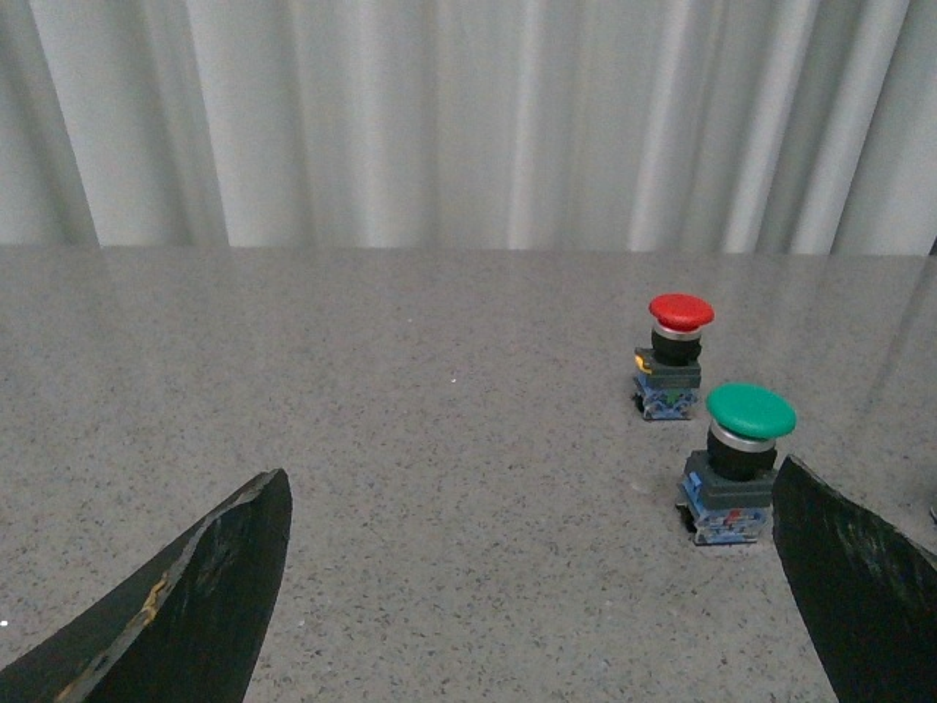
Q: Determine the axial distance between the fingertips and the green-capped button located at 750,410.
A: 13.4 centimeters.
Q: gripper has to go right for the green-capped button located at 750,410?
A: Yes.
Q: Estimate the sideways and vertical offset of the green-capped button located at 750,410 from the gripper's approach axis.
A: 11.6 centimeters right, 8.2 centimeters down.
